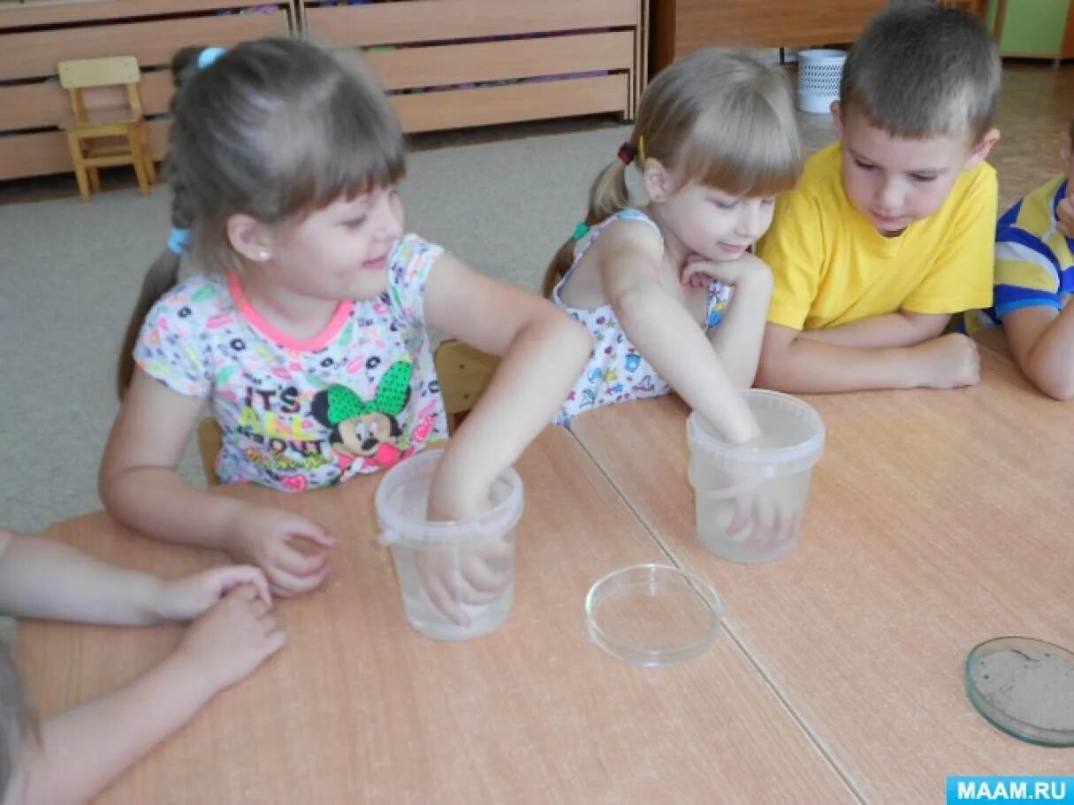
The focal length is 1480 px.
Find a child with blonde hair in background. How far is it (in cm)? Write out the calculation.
Pixel: (682, 241)
Opposite edges: (643, 396), (730, 51)
Size in the image = sqrt((730 - 643)**2 + (396 - 51)**2) = 356 px
Real size ~ 35.8 cm
Distance = focal length * real size / size in the image = 1480 * 35.8 / 356 = 148.8 cm
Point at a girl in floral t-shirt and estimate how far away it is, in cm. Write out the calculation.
Pixel: (308, 318)
Opposite edges: (269, 39), (324, 576)
Size in the image = sqrt((324 - 269)**2 + (576 - 39)**2) = 540 px
Real size ~ 46.9 cm
Distance = focal length * real size / size in the image = 1480 * 46.9 / 540 = 128.5 cm
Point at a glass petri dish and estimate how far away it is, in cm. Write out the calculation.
Pixel: (653, 615)
Opposite edges: (585, 610), (722, 619)
Size in the image = sqrt((722 - 585)**2 + (619 - 610)**2) = 137 px
Real size ~ 10.6 cm
Distance = focal length * real size / size in the image = 1480 * 10.6 / 137 = 114.5 cm
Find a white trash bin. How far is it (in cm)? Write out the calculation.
Pixel: (818, 79)
Opposite edges: (811, 111), (826, 50)
Size in the image = sqrt((826 - 811)**2 + (111 - 50)**2) = 63 px
Real size ~ 20.1 cm
Distance = focal length * real size / size in the image = 1480 * 20.1 / 63 = 472.2 cm
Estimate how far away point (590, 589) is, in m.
1.176
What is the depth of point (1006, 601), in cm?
115.2
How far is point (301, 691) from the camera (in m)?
1.093
